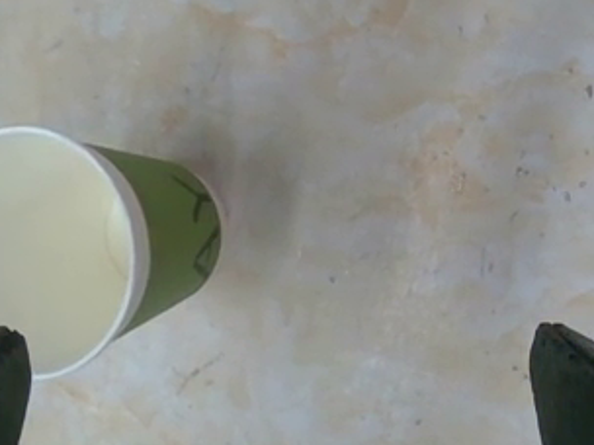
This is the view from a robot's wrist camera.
**does the spot at x=462, y=391 exceed 20 centimetres in distance from the camera**
Yes

**I'd like the distance from the camera to the spot at x=520, y=301. Report lengths in centimetres. Leave out the unit.**
34.8

**What depth does the camera see the spot at x=42, y=51 at? Report lengths in centimetres. Leave out the unit.**
41.4

**Calculate the distance from the spot at x=520, y=301 to the spot at x=462, y=391. Report lengths in centimetres. Leave out the unit.**
4.6

**So how far away from us is the spot at x=219, y=418 in this picture? Report lengths in centimetres. Leave out the unit.**
39.6

